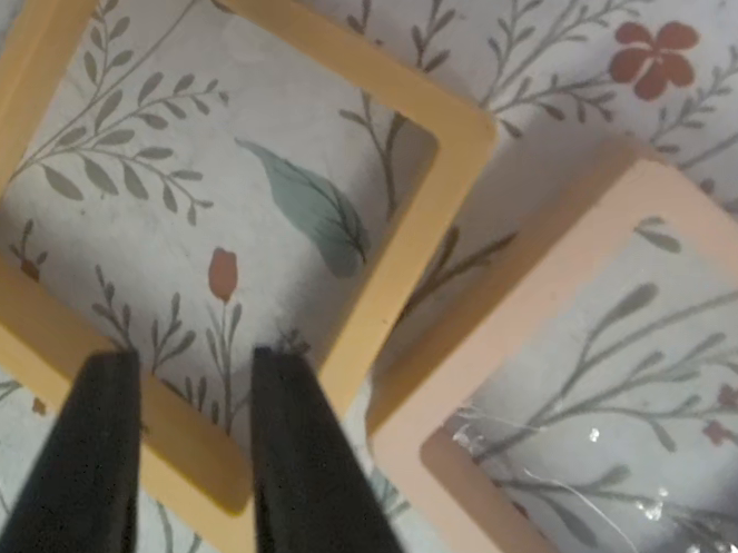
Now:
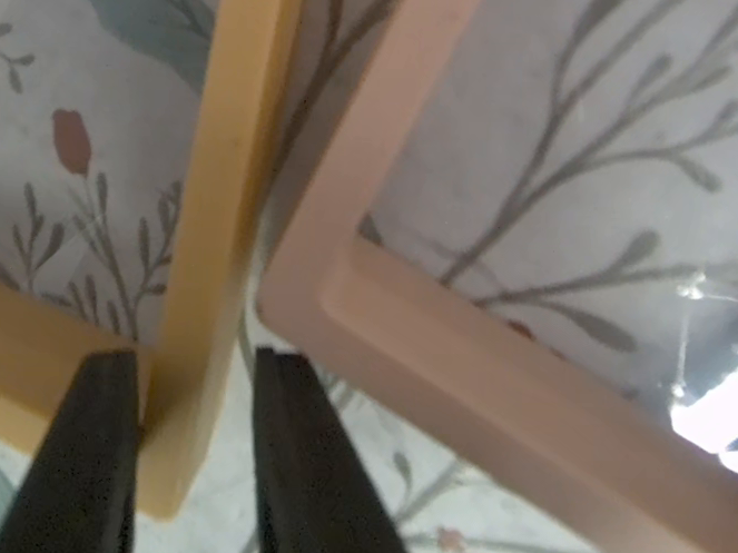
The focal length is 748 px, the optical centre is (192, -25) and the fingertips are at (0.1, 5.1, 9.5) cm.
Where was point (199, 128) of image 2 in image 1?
[353, 314]
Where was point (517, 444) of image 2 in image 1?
out of view
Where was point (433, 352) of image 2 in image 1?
[474, 509]
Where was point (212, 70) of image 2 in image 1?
[376, 279]
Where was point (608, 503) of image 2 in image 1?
out of view
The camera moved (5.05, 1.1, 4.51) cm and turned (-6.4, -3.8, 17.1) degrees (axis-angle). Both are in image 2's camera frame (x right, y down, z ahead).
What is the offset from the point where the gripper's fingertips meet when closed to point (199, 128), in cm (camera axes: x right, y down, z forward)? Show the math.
Match in image 1: (353, 314)
Lens distortion: small
Without the rotation = (353, 314) rotated by (6.4, 3.8, -17.1) degrees = (477, 157)
Parallax in x = 477 − 199 = 278 px
Pixels from centre = 477 − 192 = 285 px
Depth = (focal length × move right − pixels from centre × move ahead) ÷ parallax = (748 × 5.05 − 285 × 4.51) ÷ 278 = (3777.4 − 1285.35) ÷ 278 = 2492.05 ÷ 278 = 9.0 cm
Right of the camera = (x − centre x) × depth ÷ focal length = (199 − 192) × 9.0 ÷ 748 = 0.1 cm
Down from the camera = (y − centre y) × depth ÷ focal length = (128 − (-25)) × 9.0 ÷ 748 = 1.8 cm
Offset = (right, down, depth) − fingertips = (0.1, 1.8, 9.0) − (0.1, 5.1, 9.5) = (0.0, -3.3, -0.5) cm
Between the fingers? no
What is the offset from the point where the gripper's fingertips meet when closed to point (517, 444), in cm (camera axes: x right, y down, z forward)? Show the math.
Match in image 1: out of view, so can't triangulate
Depth ≈ 8.2 cm
Right of the camera ≈ 3.6 cm
Down from the camera ≈ 4.8 cm
Offset = (right, down, depth) − fingertips = (3.6, 4.8, 8.2) − (0.1, 5.1, 9.5) = (3.5, -0.3, -1.3) cm
Between the fingers? maybe
